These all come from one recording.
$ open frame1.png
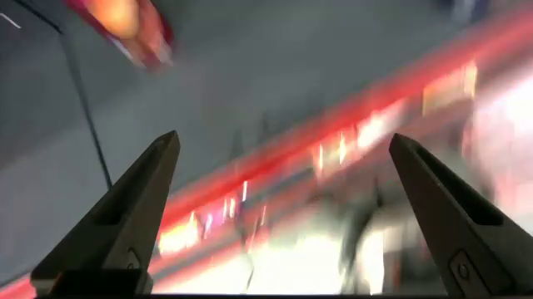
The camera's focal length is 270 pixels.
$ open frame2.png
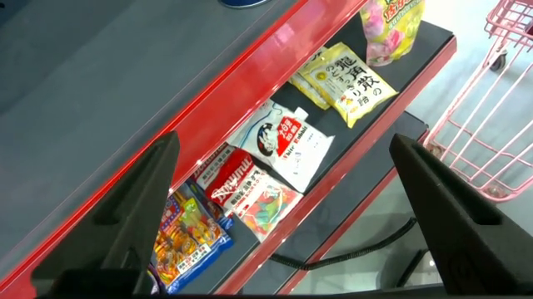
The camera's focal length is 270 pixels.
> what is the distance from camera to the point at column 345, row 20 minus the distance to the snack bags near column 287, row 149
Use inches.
about -13.6 inches
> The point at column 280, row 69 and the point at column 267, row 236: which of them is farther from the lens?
the point at column 267, row 236
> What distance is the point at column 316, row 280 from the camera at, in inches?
about 37.5 inches
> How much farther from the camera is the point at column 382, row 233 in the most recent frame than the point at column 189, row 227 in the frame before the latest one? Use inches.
26.3 inches
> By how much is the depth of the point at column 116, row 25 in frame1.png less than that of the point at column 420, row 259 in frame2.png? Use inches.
25.8 inches
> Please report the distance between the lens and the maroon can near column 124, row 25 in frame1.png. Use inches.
about 10.1 inches
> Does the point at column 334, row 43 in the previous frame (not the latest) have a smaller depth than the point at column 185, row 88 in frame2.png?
no
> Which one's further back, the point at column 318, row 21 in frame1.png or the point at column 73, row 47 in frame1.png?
the point at column 73, row 47 in frame1.png
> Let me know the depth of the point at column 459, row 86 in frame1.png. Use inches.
about 10.5 inches
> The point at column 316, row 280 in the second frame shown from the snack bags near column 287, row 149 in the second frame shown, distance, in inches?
about 23.8 inches
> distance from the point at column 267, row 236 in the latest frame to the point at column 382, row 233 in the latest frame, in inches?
about 23.3 inches
